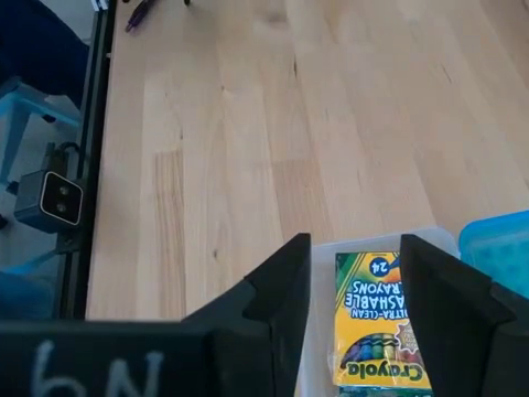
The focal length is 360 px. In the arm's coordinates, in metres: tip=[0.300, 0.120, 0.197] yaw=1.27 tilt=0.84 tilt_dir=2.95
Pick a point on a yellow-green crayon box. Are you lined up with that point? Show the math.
Yellow-green crayon box: at (377, 353)
Where the gripper would land if lowered vertically: (362, 331)
Error right in the image: about 0.009 m
Error up in the image: about -0.015 m
Image right, in the arm's axes = (cos(yaw), sin(yaw)) = (cos(1.27), sin(1.27)) = (0.296, 0.955)
Image up, in the arm's axes = (-sin(yaw), cos(yaw)) = (-0.955, 0.296)
Move = error right * image right + error up * image up = 0.009 * (0.296, 0.955) + (-0.015) * (-0.955, 0.296) = (0.017, 0.004) m
New position = tip + move = (0.300, 0.120) + (0.017, 0.004) = (0.317, 0.124) m
Length of the move = sqrt(0.017^2 + 0.004^2) = 0.017 m
Lined up (within 0.02 m)? 0.017 < 0.02, so yes
